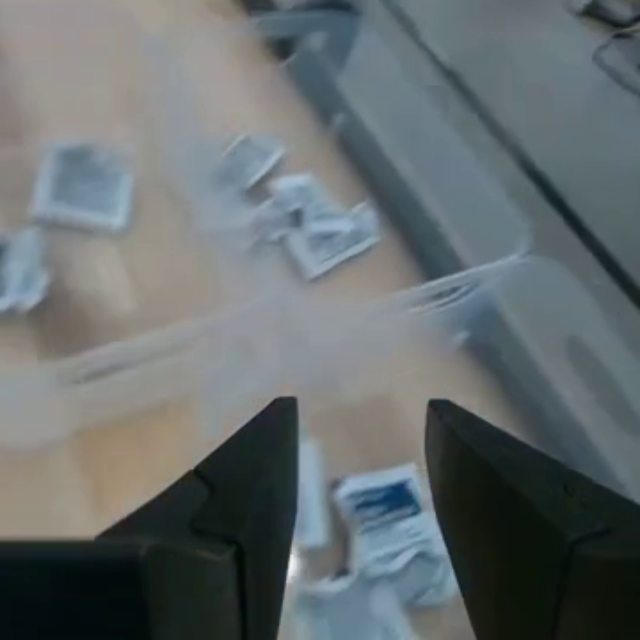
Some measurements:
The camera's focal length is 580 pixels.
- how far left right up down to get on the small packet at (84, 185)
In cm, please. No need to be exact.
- 14 centimetres to the left, 1 centimetre up
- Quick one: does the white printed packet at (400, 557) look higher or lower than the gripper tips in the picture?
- lower
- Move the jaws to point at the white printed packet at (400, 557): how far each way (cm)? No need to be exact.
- 3 centimetres to the right, 13 centimetres down
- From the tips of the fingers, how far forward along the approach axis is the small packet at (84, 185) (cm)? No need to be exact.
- 23 centimetres
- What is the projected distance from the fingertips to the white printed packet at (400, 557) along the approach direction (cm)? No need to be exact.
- 10 centimetres
